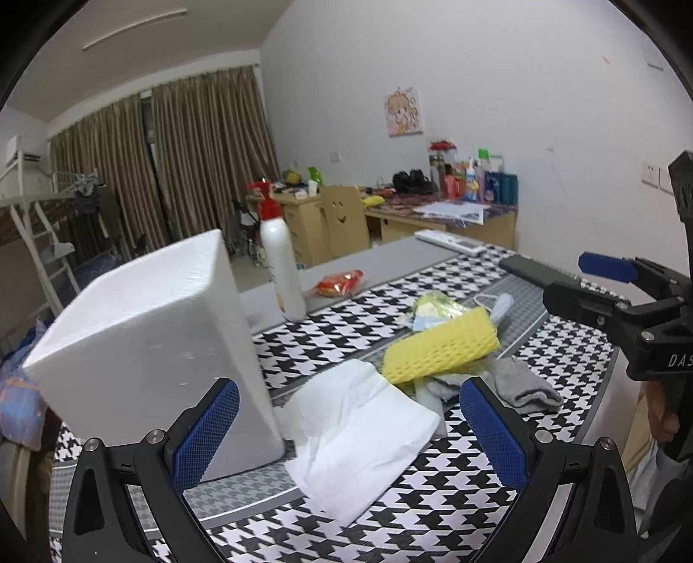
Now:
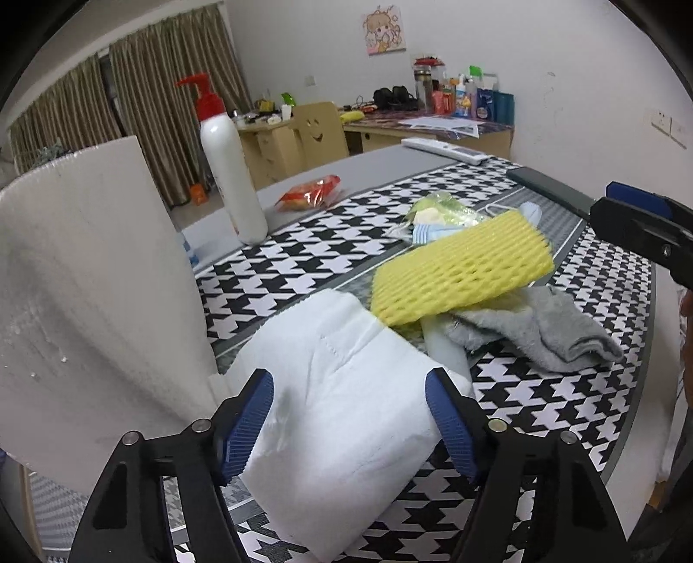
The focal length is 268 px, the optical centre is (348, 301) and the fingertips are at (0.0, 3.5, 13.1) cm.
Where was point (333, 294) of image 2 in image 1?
[358, 362]
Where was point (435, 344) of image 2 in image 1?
[422, 396]
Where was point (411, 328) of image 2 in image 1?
[407, 386]
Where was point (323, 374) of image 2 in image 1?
[350, 410]
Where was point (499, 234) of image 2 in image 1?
[466, 325]
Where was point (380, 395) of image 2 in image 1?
[384, 423]
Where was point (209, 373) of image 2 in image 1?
[272, 407]
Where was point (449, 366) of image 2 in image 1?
[430, 409]
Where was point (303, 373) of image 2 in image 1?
[337, 409]
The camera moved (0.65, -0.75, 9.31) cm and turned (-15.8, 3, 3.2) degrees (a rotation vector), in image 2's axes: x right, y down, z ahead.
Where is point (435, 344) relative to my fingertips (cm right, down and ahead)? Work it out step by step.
Match in image 1: (422, 396)
Lens distortion: too large to triangulate
Depth ≈ 14.9 cm
Right of the camera ≈ 5.1 cm
Down from the camera ≈ 2.5 cm
Offset = (right, down, depth) − fingertips = (5.1, 2.5, 14.9) − (0.0, 3.5, 13.1) = (5.1, -1.0, 1.8) cm
Would closing now pinch that exact spot? no
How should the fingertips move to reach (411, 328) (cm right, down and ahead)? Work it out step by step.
Match in image 1: (407, 386)
Lens distortion: too large to triangulate
Depth ≈ 16.0 cm
Right of the camera = (x − centre x) × depth / focal length = (411 − 348) × 16.0 / 268 = 3.8 cm
Down from the camera = (y − centre y) × depth / focal length = (328 − 301) × 16.0 / 268 = 1.6 cm
Offset = (right, down, depth) − fingertips = (3.8, 1.6, 16.0) − (0.0, 3.5, 13.1) = (3.8, -1.9, 2.9) cm
Would closing now pinch that exact spot? no
